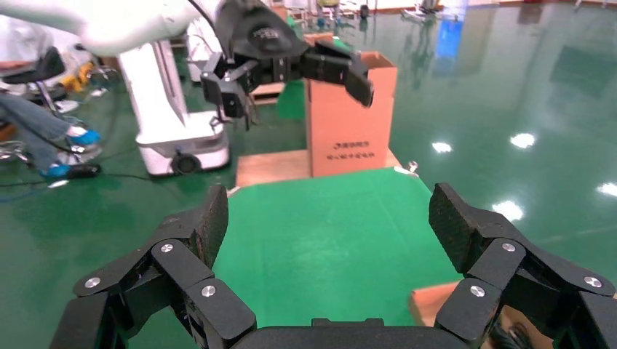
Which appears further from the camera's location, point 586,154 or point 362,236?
point 586,154

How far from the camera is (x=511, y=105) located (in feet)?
7.88

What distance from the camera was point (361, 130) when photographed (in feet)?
4.25

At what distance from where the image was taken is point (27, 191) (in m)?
1.82

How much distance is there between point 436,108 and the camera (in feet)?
7.91

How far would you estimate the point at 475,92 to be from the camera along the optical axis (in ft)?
8.55

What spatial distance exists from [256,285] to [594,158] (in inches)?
84.19

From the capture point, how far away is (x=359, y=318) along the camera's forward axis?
608mm

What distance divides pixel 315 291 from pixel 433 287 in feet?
0.77

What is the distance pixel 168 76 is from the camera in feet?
5.22

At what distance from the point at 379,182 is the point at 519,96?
2.24 metres

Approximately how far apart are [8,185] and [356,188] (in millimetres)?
2163

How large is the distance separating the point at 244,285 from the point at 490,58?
3606 millimetres

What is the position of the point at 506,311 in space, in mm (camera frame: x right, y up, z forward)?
(367, -251, 590)

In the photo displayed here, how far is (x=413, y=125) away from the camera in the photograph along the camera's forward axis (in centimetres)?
221.8

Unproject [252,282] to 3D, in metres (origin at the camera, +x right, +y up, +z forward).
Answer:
(-0.125, -0.226, 0.687)

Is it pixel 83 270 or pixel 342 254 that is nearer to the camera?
pixel 342 254

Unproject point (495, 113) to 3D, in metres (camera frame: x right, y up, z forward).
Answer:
(1.359, 0.477, 2.312)

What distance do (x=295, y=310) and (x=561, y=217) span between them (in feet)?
4.84

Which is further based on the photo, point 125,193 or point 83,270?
point 125,193

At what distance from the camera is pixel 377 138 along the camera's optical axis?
1326 millimetres

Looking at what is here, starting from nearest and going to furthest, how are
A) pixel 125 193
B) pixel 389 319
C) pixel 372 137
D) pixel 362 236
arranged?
pixel 389 319 < pixel 362 236 < pixel 372 137 < pixel 125 193

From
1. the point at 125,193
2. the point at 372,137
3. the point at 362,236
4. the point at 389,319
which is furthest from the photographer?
the point at 125,193
